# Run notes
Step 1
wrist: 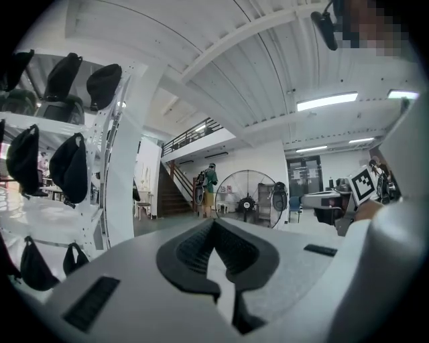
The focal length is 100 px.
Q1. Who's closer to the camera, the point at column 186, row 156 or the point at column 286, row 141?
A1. The point at column 286, row 141.

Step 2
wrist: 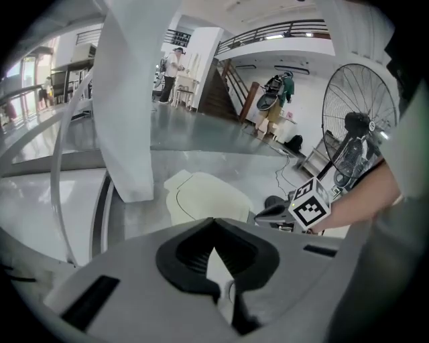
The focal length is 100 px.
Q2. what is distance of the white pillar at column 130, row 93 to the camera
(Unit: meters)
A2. ~0.24 m.

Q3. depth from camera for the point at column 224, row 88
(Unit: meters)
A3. ~3.24 m.

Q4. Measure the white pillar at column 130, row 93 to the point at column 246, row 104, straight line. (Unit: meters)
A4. ~3.21 m.

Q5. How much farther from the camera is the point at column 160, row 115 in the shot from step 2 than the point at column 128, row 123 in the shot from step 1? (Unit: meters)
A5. 0.59 m.

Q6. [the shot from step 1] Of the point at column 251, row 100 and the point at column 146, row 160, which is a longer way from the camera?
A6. The point at column 146, row 160.

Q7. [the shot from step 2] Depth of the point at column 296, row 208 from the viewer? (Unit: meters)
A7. ~0.16 m.

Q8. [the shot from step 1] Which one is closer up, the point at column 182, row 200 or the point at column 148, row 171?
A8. The point at column 148, row 171.

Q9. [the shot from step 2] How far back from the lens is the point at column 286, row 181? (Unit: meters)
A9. ~1.47 m.

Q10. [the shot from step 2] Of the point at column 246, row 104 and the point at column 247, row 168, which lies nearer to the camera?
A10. The point at column 247, row 168.

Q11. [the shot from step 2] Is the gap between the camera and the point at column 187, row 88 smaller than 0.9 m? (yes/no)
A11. No.

